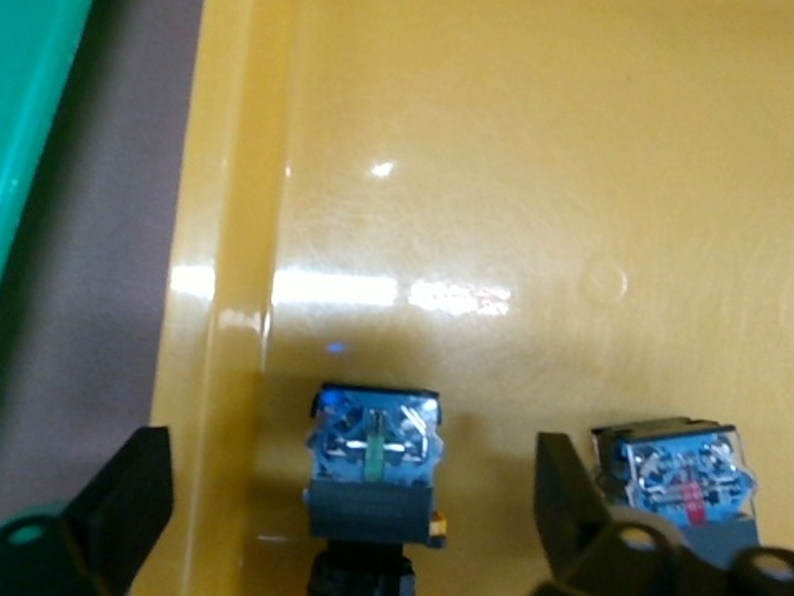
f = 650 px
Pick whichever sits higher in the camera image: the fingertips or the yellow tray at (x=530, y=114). In the camera image, the yellow tray at (x=530, y=114) appears higher than the fingertips.
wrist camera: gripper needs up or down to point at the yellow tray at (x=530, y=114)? Up, toward the yellow tray at (x=530, y=114).
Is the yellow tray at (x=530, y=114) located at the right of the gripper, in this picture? yes
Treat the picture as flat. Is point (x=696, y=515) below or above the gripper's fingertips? In the picture, point (x=696, y=515) is below the gripper's fingertips.
